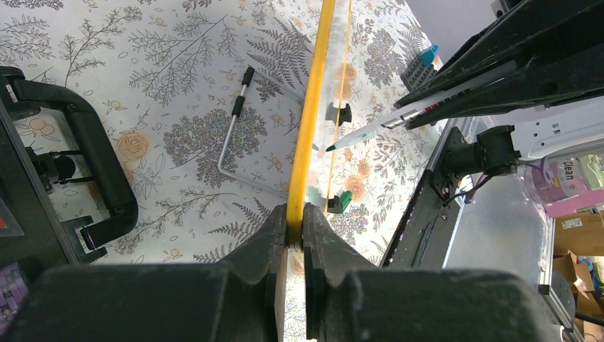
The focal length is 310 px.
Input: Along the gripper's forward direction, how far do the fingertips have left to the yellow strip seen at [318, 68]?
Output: approx. 1.8 in
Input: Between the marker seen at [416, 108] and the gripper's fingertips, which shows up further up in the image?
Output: the marker seen at [416, 108]
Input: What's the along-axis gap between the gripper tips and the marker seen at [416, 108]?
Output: approx. 3.0 in
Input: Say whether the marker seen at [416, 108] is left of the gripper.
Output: no
